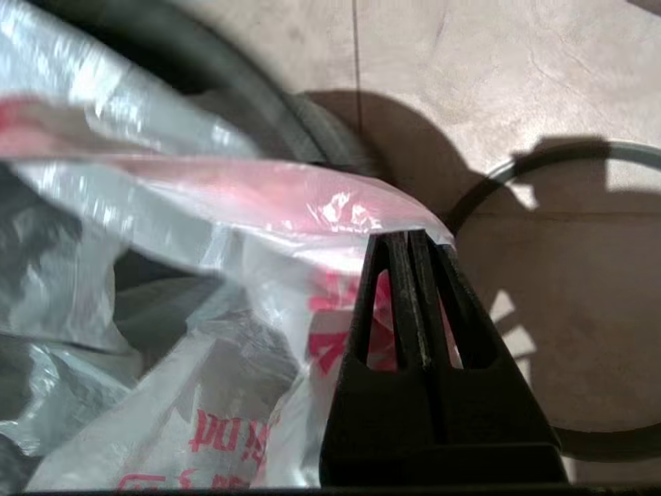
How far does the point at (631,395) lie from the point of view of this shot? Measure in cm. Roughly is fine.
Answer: 33 cm
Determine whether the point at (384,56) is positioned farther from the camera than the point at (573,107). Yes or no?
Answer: yes
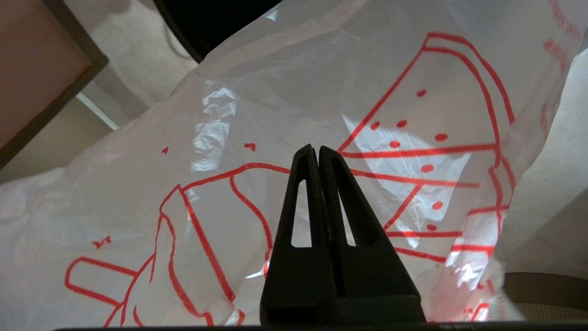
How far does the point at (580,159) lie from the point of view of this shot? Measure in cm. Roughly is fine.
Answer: 58 cm
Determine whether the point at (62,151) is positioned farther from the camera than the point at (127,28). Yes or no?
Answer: yes
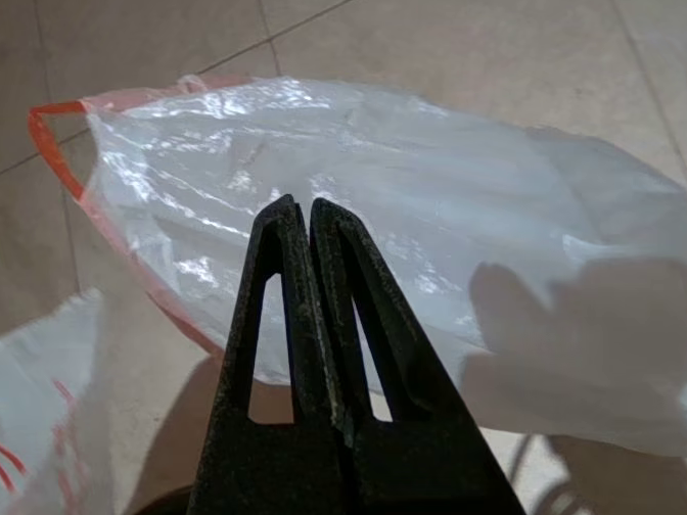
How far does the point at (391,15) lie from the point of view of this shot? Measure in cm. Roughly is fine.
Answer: 64 cm
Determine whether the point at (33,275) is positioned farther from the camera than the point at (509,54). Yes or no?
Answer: yes
